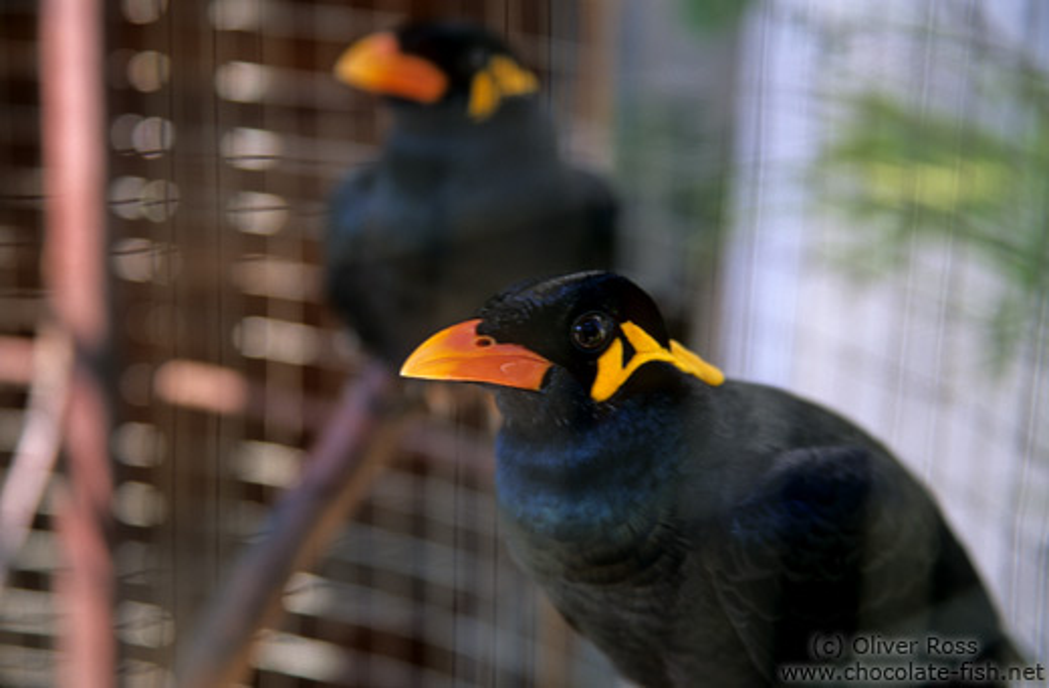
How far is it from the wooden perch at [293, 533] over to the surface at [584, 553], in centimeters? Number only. 28.7
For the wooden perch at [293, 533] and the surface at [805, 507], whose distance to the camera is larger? wooden perch at [293, 533]
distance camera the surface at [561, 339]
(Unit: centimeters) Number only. 30.8
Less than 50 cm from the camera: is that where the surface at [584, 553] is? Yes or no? yes
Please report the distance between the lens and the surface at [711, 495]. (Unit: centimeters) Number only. 34.1
